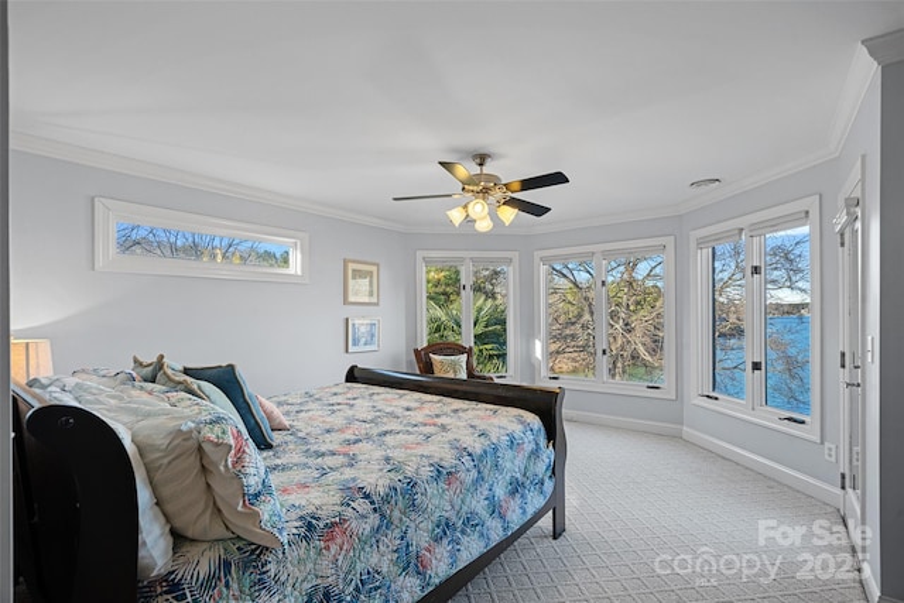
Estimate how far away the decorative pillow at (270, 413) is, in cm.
243.4
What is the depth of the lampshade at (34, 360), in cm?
250.8
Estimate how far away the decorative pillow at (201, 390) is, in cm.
203.3
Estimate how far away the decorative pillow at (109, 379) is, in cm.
194.4
